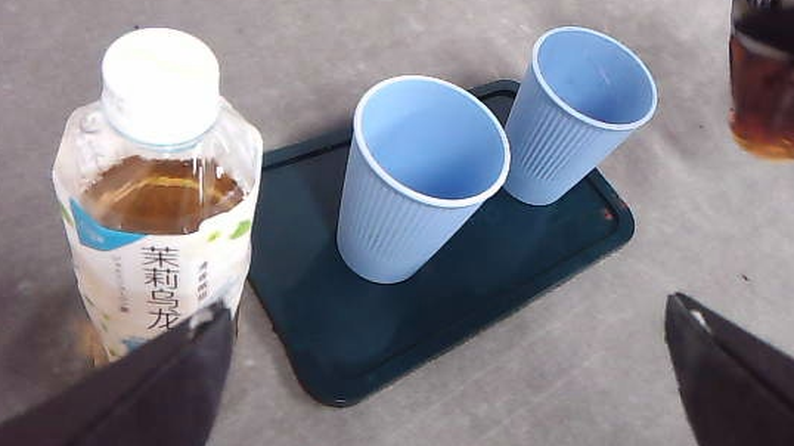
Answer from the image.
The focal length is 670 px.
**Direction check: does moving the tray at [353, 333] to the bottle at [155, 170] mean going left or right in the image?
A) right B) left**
B) left

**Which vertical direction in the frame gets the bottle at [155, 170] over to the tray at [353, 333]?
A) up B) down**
B) down

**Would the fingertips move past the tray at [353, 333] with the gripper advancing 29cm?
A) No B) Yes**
B) Yes

